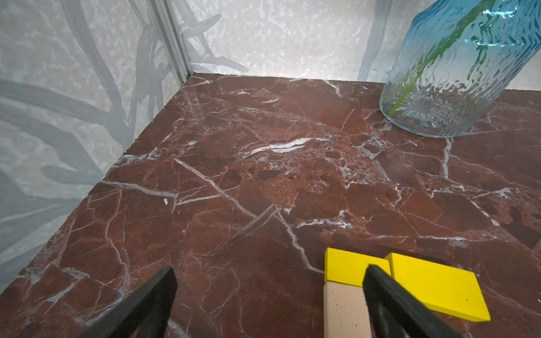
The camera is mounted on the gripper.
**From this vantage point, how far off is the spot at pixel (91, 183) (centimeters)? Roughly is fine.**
28 cm

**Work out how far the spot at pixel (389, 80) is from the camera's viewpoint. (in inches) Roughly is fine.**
11 in

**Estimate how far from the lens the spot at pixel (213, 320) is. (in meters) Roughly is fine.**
0.15 m

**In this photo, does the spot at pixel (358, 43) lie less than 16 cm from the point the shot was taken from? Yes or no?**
no

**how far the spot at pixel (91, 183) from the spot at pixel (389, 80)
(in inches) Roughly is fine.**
18 in

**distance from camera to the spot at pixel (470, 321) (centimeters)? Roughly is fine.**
14 cm

